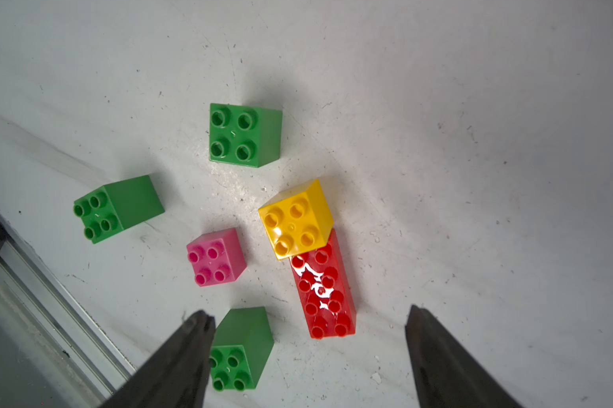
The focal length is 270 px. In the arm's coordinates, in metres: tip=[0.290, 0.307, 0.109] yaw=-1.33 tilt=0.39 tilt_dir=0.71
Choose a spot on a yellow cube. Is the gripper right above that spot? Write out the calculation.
Yellow cube: at (296, 216)
Where the gripper would land: (332, 244)
Error right in the image ≈ -0.019 m
Error up in the image ≈ 0.021 m
Image right, in the arm's axes = (cos(yaw), sin(yaw)) = (cos(-1.33), sin(-1.33)) = (0.238, -0.971)
Image up, in the arm's axes = (-sin(yaw), cos(yaw)) = (0.971, 0.238)
Move = error right · image right + error up · image up = -0.019 · (0.238, -0.971) + 0.021 · (0.971, 0.238) = (0.016, 0.023) m
New position = tip + move = (0.290, 0.307) + (0.016, 0.023) = (0.306, 0.330) m
Length of the move = √(0.016² + 0.023²) = 0.028 m
Lined up (within 0.02 m)? 0.028 ≥ 0.02, so no
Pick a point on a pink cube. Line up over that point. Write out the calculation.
Pink cube: at (214, 251)
Where the gripper would land: (332, 244)
Error right in the image ≈ -0.085 m
Error up in the image ≈ -0.013 m
Image right, in the arm's axes = (cos(yaw), sin(yaw)) = (cos(-1.33), sin(-1.33)) = (0.238, -0.971)
Image up, in the arm's axes = (-sin(yaw), cos(yaw)) = (0.971, 0.238)
Move = error right · image right + error up · image up = -0.085 · (0.238, -0.971) + (-0.013) · (0.971, 0.238) = (-0.033, 0.079) m
New position = tip + move = (0.290, 0.307) + (-0.033, 0.079) = (0.257, 0.386) m
Length of the move = √((-0.033)² + 0.079²) = 0.086 m
Lined up to begin with (within 0.02 m)? 0.086 ≥ 0.02, so no
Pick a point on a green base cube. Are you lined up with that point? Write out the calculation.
Green base cube: at (122, 203)
Where the gripper would land: (332, 244)
Error right in the image ≈ -0.146 m
Error up in the image ≈ 0.019 m
Image right, in the arm's axes = (cos(yaw), sin(yaw)) = (cos(-1.33), sin(-1.33)) = (0.238, -0.971)
Image up, in the arm's axes = (-sin(yaw), cos(yaw)) = (0.971, 0.238)
Move = error right · image right + error up · image up = -0.146 · (0.238, -0.971) + 0.019 · (0.971, 0.238) = (-0.016, 0.146) m
New position = tip + move = (0.290, 0.307) + (-0.016, 0.146) = (0.274, 0.453) m
Length of the move = √((-0.016)² + 0.146²) = 0.147 m
Lined up (within 0.02 m)? 0.147 ≥ 0.02, so no
